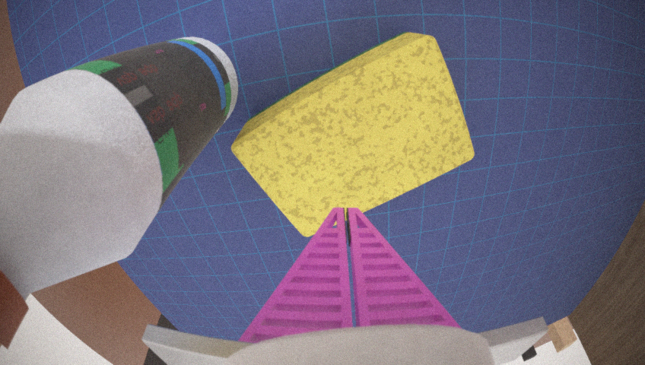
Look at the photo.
Operator: Estimate the left/right move needed to align the gripper with the bottle.
Robot: left by 6.2 cm
Operator: What direction, left or right, puts the gripper in line with the spot at pixel [525, 84]?
Robot: right
Operator: How far would the fingers have to move in a straight line to touch the spot at pixel [612, 183]?
Robot: 35.1 cm
Operator: left or right to line up w/ the spot at pixel [533, 150]?
Robot: right
Operator: How much more must the gripper move forward for its fingers to be level with the sponge?
Robot: 2.8 cm
